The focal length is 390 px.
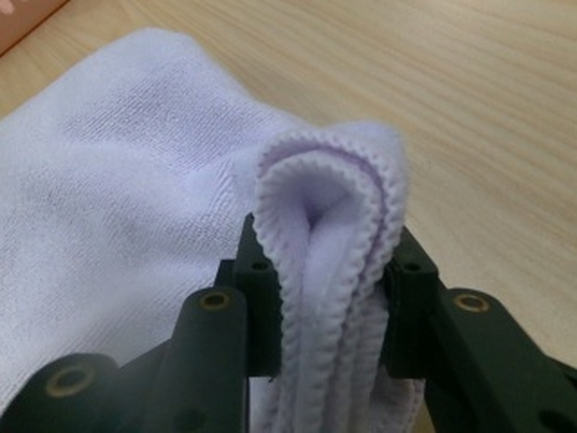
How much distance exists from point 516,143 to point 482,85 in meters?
0.03

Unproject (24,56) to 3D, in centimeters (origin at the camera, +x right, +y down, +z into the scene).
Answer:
(-19.3, -11.6, 28.1)

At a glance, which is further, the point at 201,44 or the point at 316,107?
the point at 201,44

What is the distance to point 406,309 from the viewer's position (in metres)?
0.07

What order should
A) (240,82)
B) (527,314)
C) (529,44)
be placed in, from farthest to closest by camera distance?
(240,82)
(529,44)
(527,314)

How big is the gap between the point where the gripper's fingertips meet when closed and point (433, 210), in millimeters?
48

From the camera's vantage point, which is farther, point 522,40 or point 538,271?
point 522,40

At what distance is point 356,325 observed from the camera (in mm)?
78

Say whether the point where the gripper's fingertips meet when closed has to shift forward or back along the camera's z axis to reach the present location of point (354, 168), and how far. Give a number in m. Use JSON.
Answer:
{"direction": "back", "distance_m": 0.035}

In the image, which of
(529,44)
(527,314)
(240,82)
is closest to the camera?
(527,314)

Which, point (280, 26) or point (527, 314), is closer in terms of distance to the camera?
point (527, 314)

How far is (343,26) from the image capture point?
0.618 ft

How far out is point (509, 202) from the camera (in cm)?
12.7

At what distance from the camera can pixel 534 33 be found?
154mm

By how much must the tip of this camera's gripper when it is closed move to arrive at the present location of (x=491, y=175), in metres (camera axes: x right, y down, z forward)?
(0.061, -0.020, 0.021)

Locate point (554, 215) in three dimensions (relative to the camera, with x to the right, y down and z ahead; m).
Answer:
(0.082, 0.000, 0.121)

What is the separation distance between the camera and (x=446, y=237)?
128 mm

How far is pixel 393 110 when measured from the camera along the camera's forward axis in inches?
6.19

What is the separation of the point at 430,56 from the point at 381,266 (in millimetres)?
122

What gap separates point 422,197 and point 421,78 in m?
0.06

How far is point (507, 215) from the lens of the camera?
0.412 feet

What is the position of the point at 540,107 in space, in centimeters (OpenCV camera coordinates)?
(8.9, -3.9, 13.9)

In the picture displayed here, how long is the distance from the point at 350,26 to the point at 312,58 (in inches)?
0.97

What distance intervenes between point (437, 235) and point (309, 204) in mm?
63

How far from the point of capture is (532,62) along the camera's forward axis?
148 mm

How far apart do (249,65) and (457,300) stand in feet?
0.54

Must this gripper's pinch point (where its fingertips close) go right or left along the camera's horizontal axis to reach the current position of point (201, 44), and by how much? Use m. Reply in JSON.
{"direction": "left", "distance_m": 0.056}
